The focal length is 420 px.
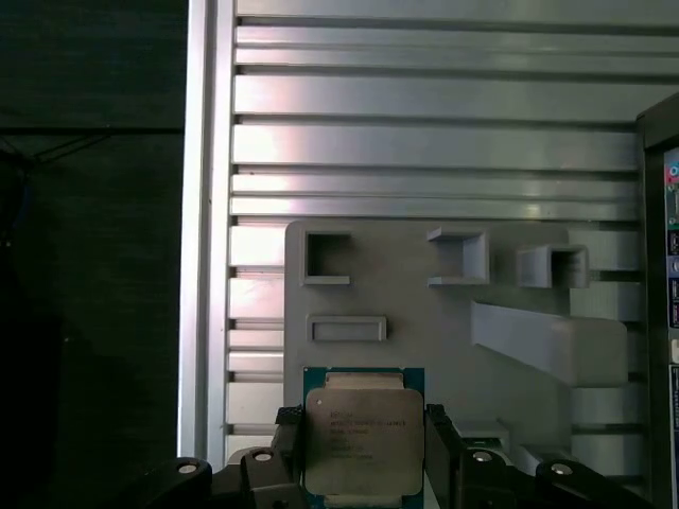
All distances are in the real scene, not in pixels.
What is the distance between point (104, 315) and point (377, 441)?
3.940ft

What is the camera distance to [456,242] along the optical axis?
1.048 feet

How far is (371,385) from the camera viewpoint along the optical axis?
0.511 ft

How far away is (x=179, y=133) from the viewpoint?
3.892 ft

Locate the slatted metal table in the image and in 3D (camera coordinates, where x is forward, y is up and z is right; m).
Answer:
(424, 139), at (0.330, 0.094, 0.069)

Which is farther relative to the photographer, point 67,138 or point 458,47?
point 67,138

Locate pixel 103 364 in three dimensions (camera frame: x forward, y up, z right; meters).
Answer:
(1.142, -0.288, -0.640)

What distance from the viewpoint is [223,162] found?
1.071ft

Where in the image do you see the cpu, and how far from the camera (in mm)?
[363, 439], 150 mm

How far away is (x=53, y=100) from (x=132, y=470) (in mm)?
1059

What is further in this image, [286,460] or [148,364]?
[148,364]

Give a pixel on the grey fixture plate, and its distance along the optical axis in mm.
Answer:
(414, 308), 318 mm

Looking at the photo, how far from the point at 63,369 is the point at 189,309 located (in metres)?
1.068

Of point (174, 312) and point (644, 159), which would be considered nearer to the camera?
point (644, 159)

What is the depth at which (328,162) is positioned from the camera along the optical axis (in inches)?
12.91

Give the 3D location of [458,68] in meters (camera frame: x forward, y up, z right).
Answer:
(0.334, 0.152, 0.097)

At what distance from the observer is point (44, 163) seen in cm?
117.6

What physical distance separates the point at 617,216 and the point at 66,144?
1225 millimetres

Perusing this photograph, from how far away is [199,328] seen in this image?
32.2cm

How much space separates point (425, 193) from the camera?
329mm
